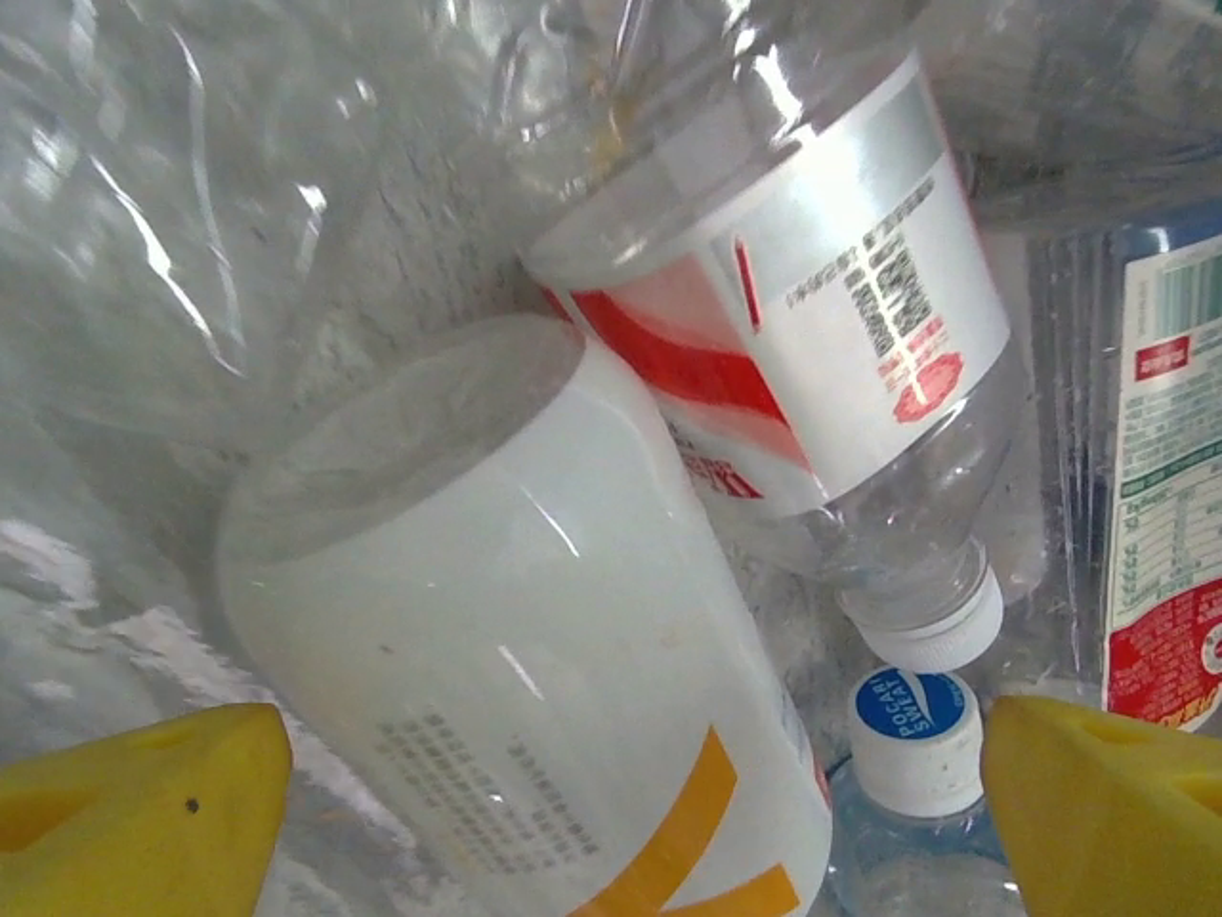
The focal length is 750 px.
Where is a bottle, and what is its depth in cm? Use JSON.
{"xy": [478, 577], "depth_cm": 8.5}
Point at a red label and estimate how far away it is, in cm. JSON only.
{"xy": [1165, 358], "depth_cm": 14.3}
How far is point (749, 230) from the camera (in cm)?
9.8
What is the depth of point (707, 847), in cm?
10.7
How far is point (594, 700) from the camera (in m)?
0.092
